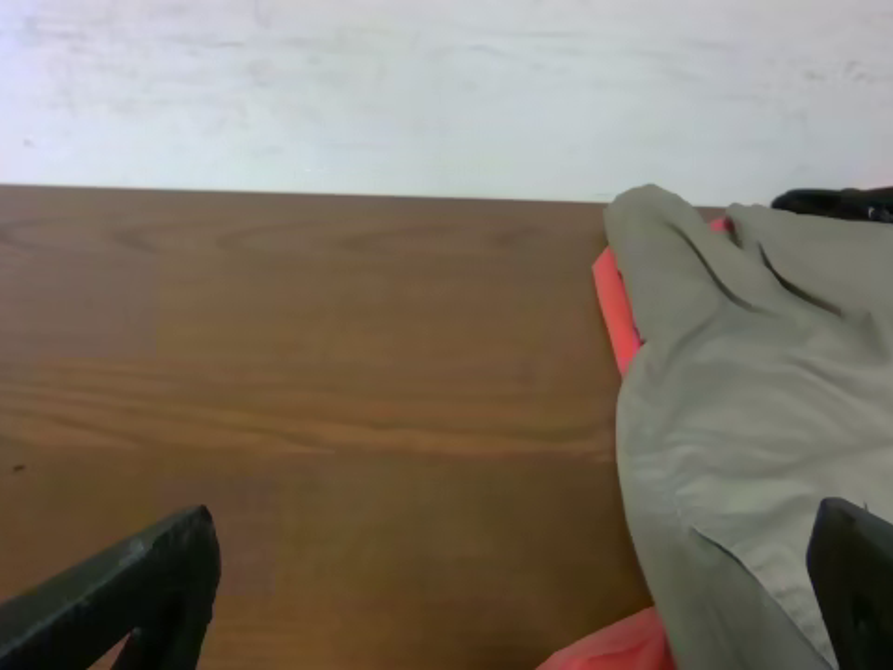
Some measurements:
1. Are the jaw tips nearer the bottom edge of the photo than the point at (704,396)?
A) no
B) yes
B
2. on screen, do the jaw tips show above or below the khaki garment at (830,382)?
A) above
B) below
B
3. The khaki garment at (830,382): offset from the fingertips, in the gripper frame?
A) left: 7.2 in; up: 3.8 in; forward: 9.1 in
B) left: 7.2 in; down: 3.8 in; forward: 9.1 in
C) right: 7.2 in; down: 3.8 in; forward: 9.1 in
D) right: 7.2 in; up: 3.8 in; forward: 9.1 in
C
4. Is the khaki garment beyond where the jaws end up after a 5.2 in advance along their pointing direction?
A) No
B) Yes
B
